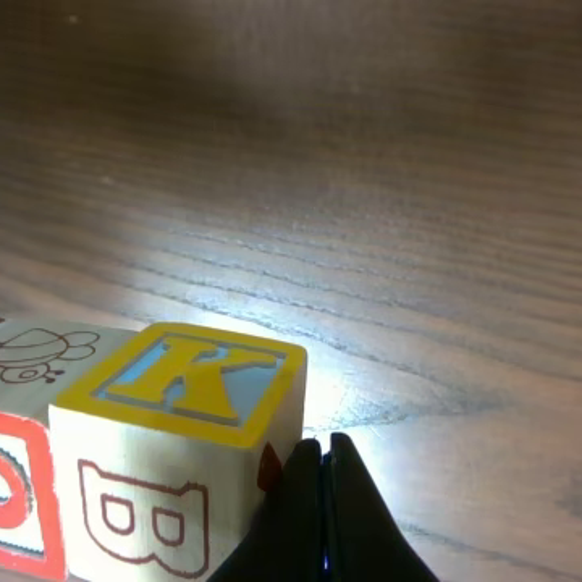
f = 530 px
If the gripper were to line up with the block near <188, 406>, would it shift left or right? left
